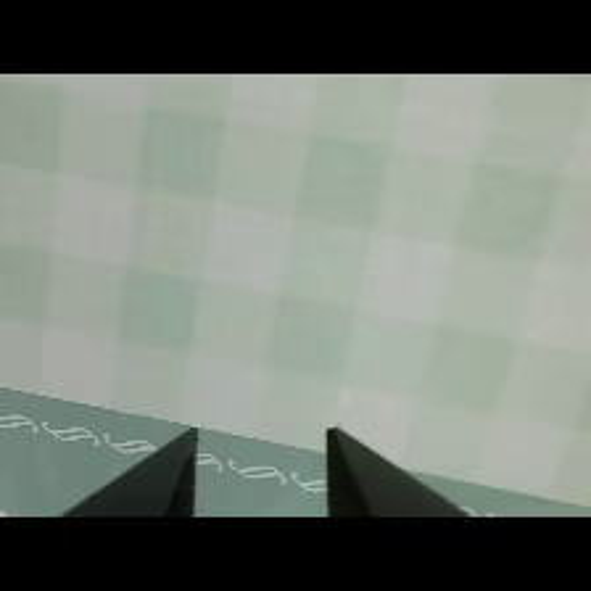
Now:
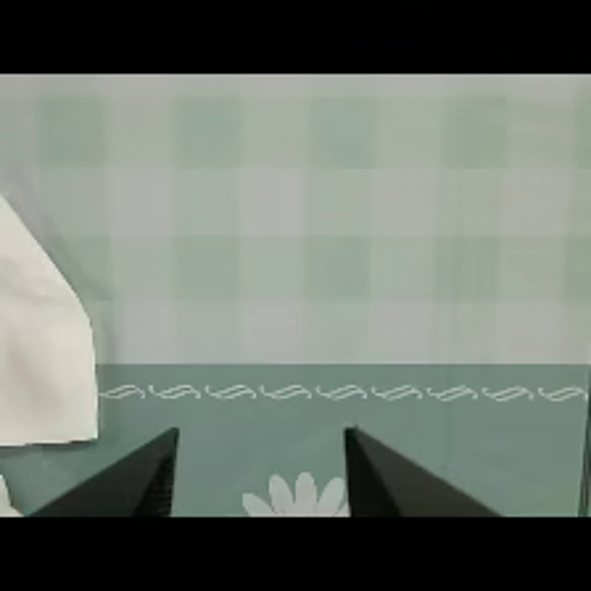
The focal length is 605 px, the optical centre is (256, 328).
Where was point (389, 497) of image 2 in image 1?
on the gripper
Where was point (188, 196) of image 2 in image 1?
[458, 281]
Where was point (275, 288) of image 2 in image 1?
[534, 409]
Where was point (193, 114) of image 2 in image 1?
[495, 184]
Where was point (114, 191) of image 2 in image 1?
[369, 257]
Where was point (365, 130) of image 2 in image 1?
out of view
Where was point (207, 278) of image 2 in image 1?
[453, 380]
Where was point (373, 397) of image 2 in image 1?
out of view
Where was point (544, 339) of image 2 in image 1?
out of view
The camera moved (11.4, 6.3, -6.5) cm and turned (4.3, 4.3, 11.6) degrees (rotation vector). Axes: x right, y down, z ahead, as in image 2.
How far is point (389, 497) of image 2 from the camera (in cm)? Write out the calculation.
In image 1: it moves with the camera, so can't triangulate
Estimated depth ≈ 15.2 cm
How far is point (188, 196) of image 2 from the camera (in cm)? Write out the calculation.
In image 1: (458, 281)
Lens distortion: small
Corrected for the turn = (458, 281) rotated by (-4.3, -4.3, -11.6) degrees = (399, 293)
Shift in x = 399 − 188 = 211 px
Pixels from centre = 399 − 256 = 143 px
Depth = (focal length × move right − pixels from centre × move ahead) ÷ shift = (605 × 11.4 − 143 × (-6.5)) ÷ 211 = (6897 − (-929.5)) ÷ 211 = 7826.5 ÷ 211 = 37.1 cm
